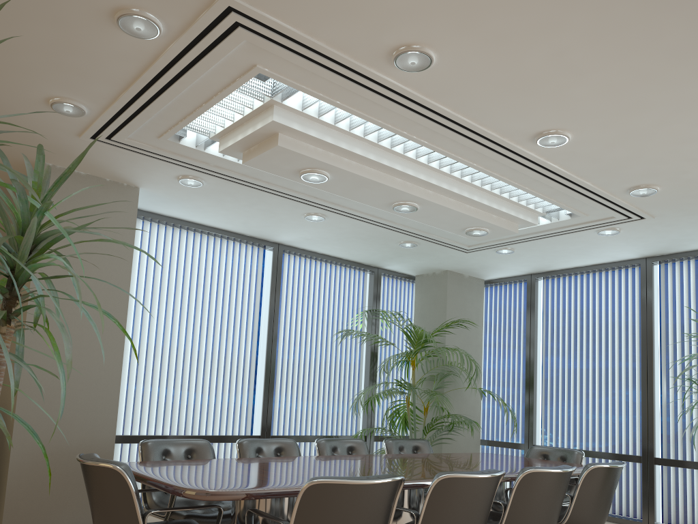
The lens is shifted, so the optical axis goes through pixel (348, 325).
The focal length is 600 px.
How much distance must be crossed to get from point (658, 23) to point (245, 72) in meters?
2.11

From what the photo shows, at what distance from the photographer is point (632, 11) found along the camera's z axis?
8.89ft

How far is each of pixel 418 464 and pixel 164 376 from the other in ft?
9.65

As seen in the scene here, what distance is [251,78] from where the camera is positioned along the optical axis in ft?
11.3

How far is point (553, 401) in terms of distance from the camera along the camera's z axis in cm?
779

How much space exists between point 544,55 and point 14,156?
13.4 feet

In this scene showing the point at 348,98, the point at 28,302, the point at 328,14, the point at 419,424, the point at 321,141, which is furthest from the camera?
the point at 419,424

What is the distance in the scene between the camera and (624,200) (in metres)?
5.11

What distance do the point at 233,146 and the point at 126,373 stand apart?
291 centimetres

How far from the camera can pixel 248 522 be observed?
3342 millimetres

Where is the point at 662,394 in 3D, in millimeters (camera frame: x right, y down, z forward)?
(3517, 761, 6736)

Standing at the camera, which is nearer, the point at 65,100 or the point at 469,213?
the point at 65,100

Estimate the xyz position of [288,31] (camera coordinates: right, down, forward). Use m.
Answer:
(-0.30, -1.45, 2.97)

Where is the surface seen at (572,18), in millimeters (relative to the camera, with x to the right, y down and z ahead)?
(1032, -1422, 2778)

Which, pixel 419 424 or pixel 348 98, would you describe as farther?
pixel 419 424

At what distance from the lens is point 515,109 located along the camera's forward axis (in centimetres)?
366

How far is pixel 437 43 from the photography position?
3.03 m

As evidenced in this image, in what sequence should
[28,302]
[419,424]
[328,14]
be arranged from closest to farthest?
1. [328,14]
2. [28,302]
3. [419,424]

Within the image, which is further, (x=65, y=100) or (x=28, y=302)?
(x=28, y=302)

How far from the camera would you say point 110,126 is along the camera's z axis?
13.6ft

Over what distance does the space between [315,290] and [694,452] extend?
4637 millimetres

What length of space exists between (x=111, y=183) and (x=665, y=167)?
14.7ft

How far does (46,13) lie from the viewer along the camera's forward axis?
9.69 feet
